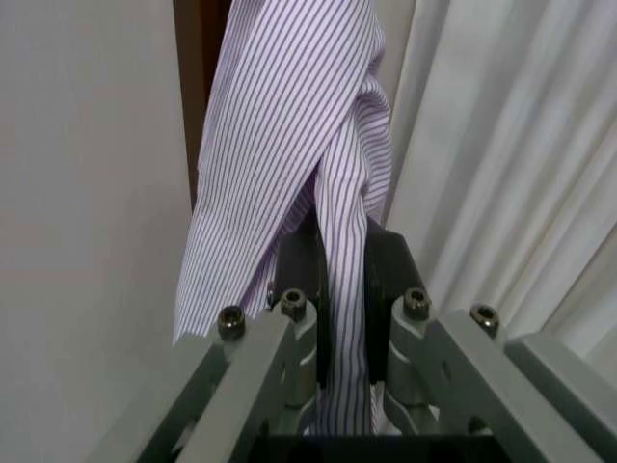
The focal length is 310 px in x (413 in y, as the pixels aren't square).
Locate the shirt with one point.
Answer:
(289, 145)

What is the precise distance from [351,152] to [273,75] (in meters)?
0.039

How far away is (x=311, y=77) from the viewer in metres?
0.120

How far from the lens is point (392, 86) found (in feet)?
1.645

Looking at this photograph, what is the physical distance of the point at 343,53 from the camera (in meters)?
0.119

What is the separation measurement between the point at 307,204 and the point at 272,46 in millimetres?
49

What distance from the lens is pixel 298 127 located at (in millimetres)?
123

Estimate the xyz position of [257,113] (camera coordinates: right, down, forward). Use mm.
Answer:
(-20, -37, 128)

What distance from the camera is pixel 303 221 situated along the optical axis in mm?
130

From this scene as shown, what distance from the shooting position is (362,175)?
0.119 m

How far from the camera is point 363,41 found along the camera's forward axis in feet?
0.395

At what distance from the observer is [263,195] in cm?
13.1

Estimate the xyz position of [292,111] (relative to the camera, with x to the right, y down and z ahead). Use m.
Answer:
(-0.005, -0.036, 0.123)
